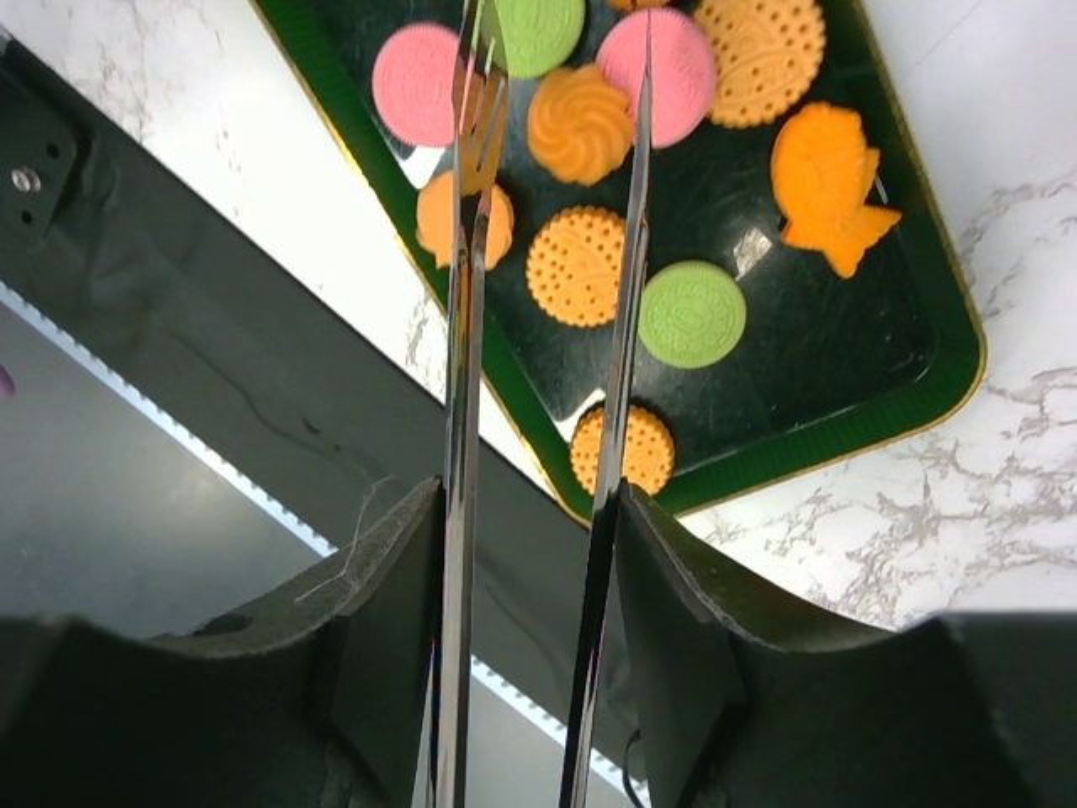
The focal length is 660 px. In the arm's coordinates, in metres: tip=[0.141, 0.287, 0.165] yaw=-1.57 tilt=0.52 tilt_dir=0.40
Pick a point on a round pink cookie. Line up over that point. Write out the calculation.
Round pink cookie: pixel (682, 58)
Where the gripper would land: (601, 328)
Gap right in the picture ≈ 0.026 m
Gap up in the picture ≈ 0.100 m
Picture right, in the arm's axes = (cos(yaw), sin(yaw)) = (cos(-1.57), sin(-1.57)) = (0.001, -1.000)
Picture up, in the arm's axes = (-sin(yaw), cos(yaw)) = (1.000, 0.001)
Move = gap right * picture right + gap up * picture up = 0.026 * (0.001, -1.000) + 0.100 * (1.000, 0.001) = (0.100, -0.026) m
Goal = tip + move = (0.141, 0.287) + (0.100, -0.026) = (0.241, 0.261) m
Length of the move = sqrt(0.100^2 + (-0.026)^2) = 0.103 m
Lined up before the move (within 0.02 m)? 0.103 >= 0.02, so no
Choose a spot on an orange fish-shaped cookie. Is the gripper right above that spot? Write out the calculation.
Orange fish-shaped cookie: pixel (825, 167)
Where the gripper would land: (601, 328)
Gap right in the picture ≈ 0.077 m
Gap up in the picture ≈ 0.065 m
Picture right, in the arm's axes = (cos(yaw), sin(yaw)) = (cos(-1.57), sin(-1.57)) = (0.001, -1.000)
Picture up, in the arm's axes = (-sin(yaw), cos(yaw)) = (1.000, 0.001)
Move = gap right * picture right + gap up * picture up = 0.077 * (0.001, -1.000) + 0.065 * (1.000, 0.001) = (0.065, -0.077) m
Goal = tip + move = (0.141, 0.287) + (0.065, -0.077) = (0.206, 0.210) m
Length of the move = sqrt(0.065^2 + (-0.077)^2) = 0.101 m
Lined up (within 0.02 m)? 0.101 >= 0.02, so no
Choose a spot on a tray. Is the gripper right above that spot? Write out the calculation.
Tray: pixel (843, 366)
Where the gripper would land: (601, 328)
Gap right in the picture ≈ 0.100 m
Gap up in the picture ≈ -0.014 m
Picture right, in the arm's axes = (cos(yaw), sin(yaw)) = (cos(-1.57), sin(-1.57)) = (0.001, -1.000)
Picture up, in the arm's axes = (-sin(yaw), cos(yaw)) = (1.000, 0.001)
Move = gap right * picture right + gap up * picture up = 0.100 * (0.001, -1.000) + (-0.014) * (1.000, 0.001) = (-0.014, -0.100) m
Goal = tip + move = (0.141, 0.287) + (-0.014, -0.100) = (0.127, 0.187) m
Length of the move = sqrt((-0.014)^2 + (-0.100)^2) = 0.101 m
Lined up (within 0.02 m)? 0.101 >= 0.02, so no
